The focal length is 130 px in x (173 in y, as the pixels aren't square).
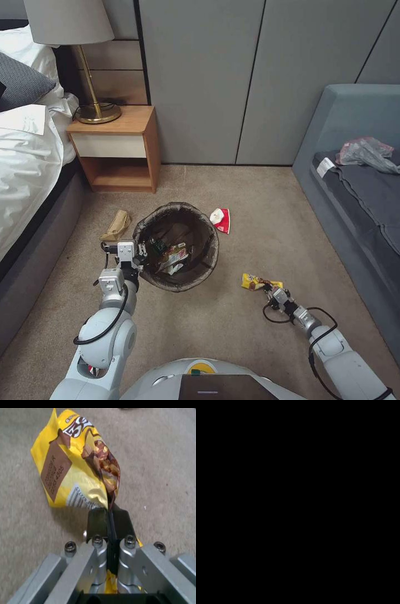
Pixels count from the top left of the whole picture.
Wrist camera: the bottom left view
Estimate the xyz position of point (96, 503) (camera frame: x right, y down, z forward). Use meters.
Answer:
(-0.001, -0.002, 0.124)

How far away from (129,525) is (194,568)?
0.048m

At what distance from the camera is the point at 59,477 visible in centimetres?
12.5

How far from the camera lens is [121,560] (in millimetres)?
94

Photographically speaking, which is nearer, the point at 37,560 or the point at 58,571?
the point at 58,571

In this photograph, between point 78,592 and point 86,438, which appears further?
point 86,438

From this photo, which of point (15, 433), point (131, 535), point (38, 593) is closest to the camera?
point (38, 593)

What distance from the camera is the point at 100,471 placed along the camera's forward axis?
124 millimetres

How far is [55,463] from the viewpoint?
12.7cm

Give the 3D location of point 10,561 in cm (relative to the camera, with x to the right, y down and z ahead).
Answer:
(-7.6, 3.6, 11.2)

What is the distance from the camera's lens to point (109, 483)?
0.128 m

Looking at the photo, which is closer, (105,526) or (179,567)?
(179,567)

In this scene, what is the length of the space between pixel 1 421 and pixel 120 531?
0.183m

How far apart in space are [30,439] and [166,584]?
19.0 centimetres

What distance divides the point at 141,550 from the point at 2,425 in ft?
0.646

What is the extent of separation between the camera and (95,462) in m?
0.121

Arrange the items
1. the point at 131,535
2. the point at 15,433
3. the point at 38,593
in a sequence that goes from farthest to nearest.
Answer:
the point at 15,433 → the point at 131,535 → the point at 38,593

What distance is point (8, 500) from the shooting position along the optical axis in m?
0.132

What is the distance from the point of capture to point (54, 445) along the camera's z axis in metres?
0.128

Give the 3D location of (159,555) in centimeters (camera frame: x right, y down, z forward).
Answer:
(3.5, 2.1, 7.6)

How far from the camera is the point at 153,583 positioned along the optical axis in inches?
2.84

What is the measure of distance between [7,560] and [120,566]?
0.316ft
